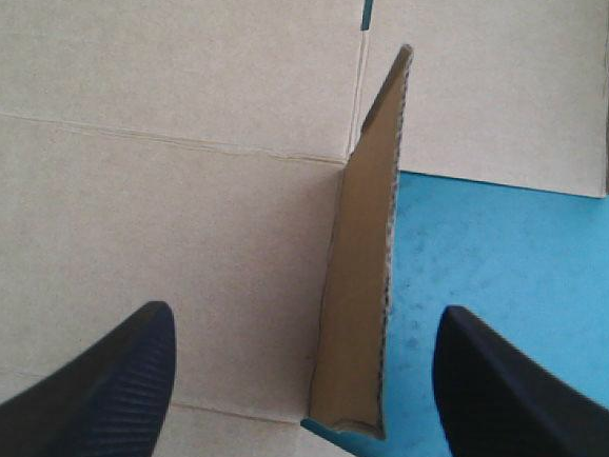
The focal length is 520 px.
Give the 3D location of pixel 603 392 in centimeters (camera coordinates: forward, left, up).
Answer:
(19.5, -10.9, -5.9)

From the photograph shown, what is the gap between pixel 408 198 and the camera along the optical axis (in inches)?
8.28

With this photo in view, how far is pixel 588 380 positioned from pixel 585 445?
0.478ft

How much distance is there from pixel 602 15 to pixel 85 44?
226 mm

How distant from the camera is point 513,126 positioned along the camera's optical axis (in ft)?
0.708

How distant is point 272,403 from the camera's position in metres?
0.195

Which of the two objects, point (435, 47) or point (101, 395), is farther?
point (435, 47)

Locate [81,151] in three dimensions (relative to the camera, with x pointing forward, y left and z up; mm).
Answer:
(217, 93, 32)

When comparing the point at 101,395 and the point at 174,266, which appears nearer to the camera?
the point at 101,395

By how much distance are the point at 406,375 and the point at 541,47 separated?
0.487 ft

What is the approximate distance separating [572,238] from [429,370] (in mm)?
77

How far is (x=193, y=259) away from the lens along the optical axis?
0.678 feet

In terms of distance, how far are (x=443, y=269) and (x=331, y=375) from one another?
7.0cm

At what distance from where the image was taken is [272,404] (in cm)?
19.5

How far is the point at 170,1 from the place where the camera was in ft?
0.757

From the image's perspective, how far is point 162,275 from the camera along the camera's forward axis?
0.205 meters

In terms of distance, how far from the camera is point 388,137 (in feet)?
0.425

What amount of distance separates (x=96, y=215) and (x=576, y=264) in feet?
0.624

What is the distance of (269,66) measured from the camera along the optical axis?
0.223 m

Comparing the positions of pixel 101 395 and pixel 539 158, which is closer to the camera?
pixel 101 395

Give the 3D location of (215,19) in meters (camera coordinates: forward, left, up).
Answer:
(0.228, 0.040, 0.093)
